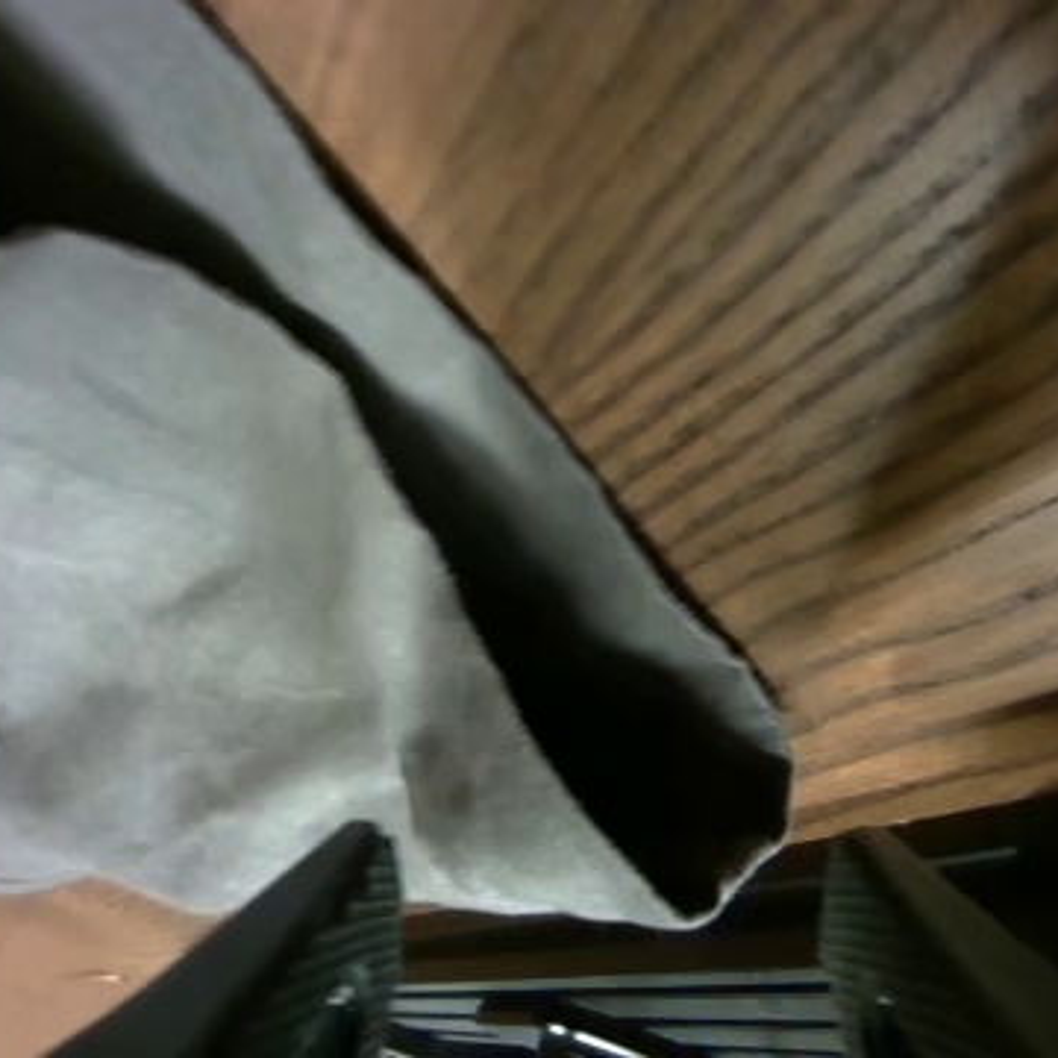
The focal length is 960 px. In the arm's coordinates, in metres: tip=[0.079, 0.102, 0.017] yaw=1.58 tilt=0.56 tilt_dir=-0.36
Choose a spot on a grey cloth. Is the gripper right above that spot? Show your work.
Grey cloth: at (168, 583)
Spot straight below the gripper: (661, 642)
Gap right in the image ≈ -0.060 m
Gap up in the image ≈ 0.000 m
Image right, in the arm's axes = (cos(yaw), sin(yaw)) = (cos(1.58), sin(1.58)) = (-0.009, 1.000)
Image up, in the arm's axes = (-sin(yaw), cos(yaw)) = (-1.000, -0.009)
Move = gap right × image right + gap up × image up = -0.060 × (-0.009, 1.000) + 0.000 × (-1.000, -0.009) = (0.001, -0.060) m
Target = tip + move = (0.079, 0.102) + (0.001, -0.060) = (0.080, 0.042) m
Distance to move = √(0.001² + (-0.060)²) = 0.060 m
Lined up (within 0.02 m)? 0.060 ≥ 0.02, so no
